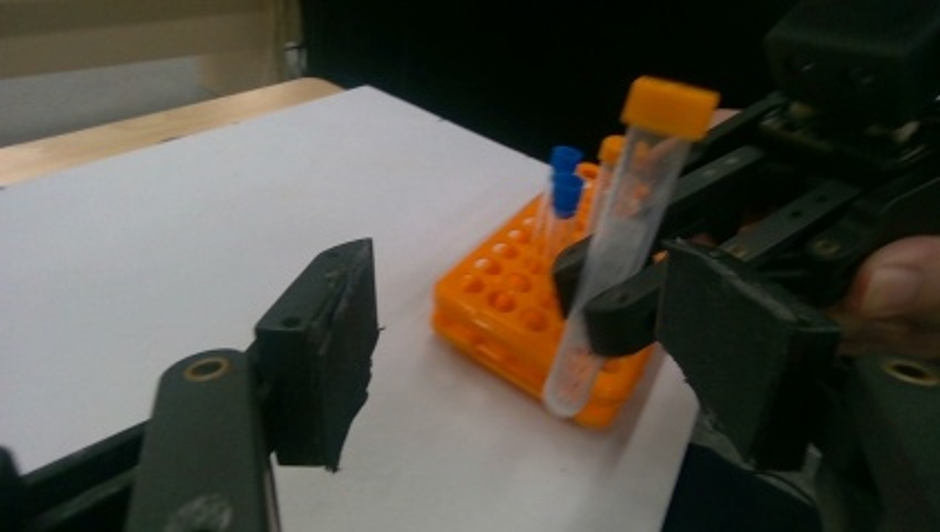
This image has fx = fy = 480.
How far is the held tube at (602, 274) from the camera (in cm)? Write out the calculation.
Real size ~ 11.0 cm
Endpoints: (549, 409), (678, 85)
Apparent size = sqrt((678 - 549)**2 + (409 - 85)**2) = 349 px
Depth = focal length * real size / apparent size = 480 * 11.0 / 349 = 15.1 cm
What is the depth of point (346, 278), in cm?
8.7
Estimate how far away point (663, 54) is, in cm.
92.4
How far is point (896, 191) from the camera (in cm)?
14.3
